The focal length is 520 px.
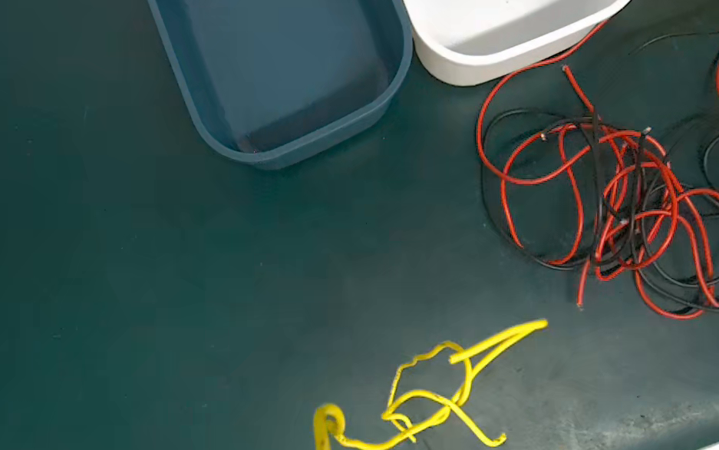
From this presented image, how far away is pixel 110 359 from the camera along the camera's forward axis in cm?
40.9

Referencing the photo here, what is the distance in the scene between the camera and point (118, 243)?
0.426m

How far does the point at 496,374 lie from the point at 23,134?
44.6cm

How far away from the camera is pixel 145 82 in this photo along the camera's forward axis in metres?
0.449

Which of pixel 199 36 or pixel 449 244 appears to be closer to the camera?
pixel 449 244

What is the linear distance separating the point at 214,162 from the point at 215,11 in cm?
12.1

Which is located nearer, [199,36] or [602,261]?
[602,261]

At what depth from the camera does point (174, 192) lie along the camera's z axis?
431 mm

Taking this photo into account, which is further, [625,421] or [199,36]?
[199,36]

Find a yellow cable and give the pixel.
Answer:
(427, 395)

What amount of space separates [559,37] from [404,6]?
0.346 ft

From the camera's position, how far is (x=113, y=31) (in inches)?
18.07

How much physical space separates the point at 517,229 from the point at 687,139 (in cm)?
14.1

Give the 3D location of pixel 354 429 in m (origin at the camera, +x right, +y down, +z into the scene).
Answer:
(-0.005, 0.150, 0.393)

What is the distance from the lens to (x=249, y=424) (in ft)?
1.300

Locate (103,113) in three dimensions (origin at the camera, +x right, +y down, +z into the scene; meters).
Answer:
(-0.226, -0.090, 0.446)

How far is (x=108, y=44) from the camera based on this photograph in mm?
457

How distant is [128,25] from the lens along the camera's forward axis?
45.9cm
